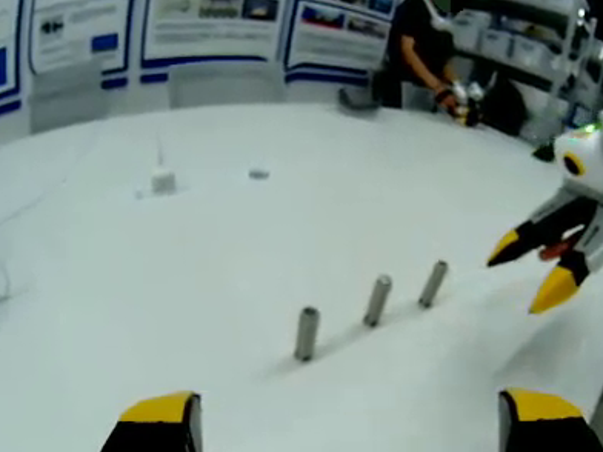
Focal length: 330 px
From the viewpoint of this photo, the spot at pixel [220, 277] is 33.9 cm away.
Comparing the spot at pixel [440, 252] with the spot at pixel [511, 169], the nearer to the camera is the spot at pixel [440, 252].
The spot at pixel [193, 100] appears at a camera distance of 98.9 cm.
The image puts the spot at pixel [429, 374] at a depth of 25.3 cm.
